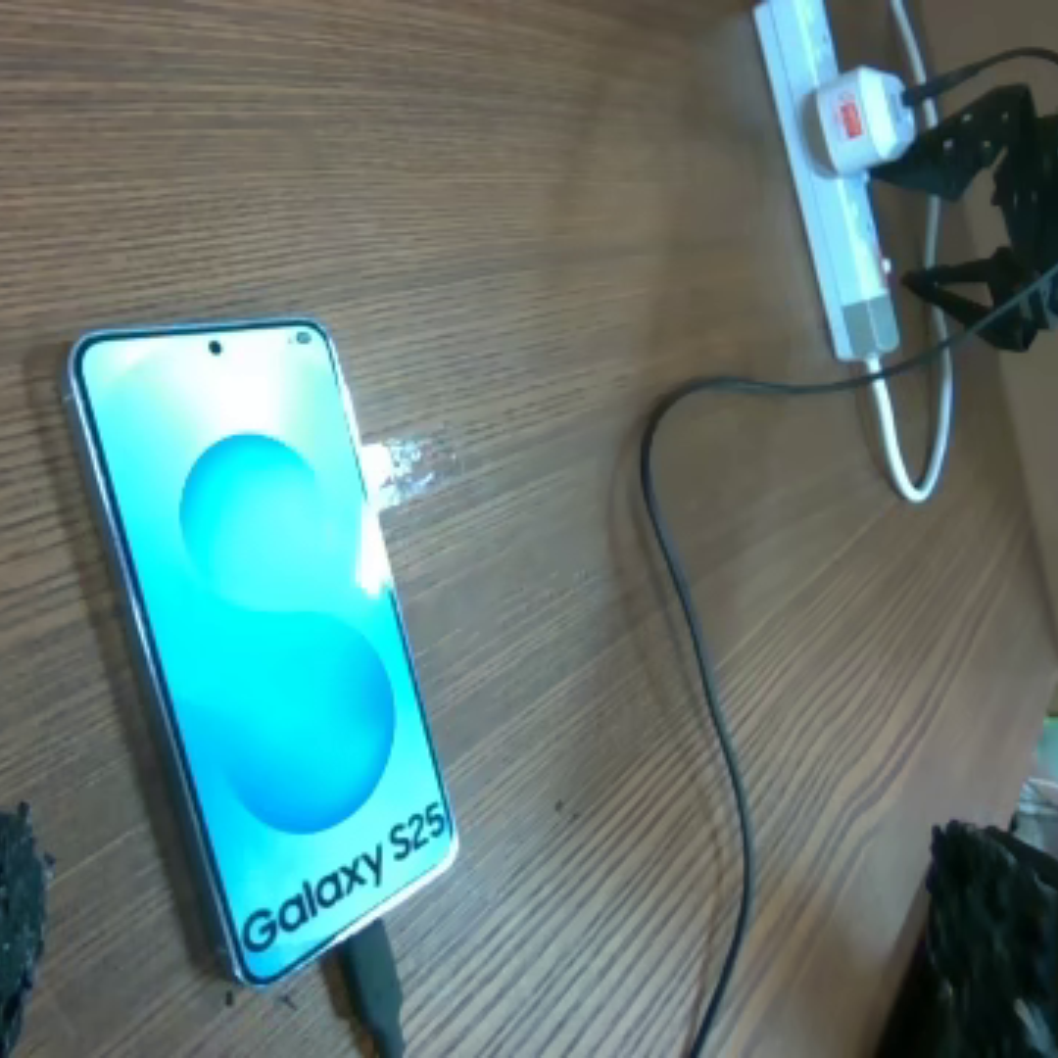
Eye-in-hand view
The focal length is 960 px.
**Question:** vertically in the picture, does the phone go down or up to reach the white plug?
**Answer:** Up.

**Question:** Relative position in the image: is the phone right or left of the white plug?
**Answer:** Left.

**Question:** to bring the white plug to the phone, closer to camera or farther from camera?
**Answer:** Closer.

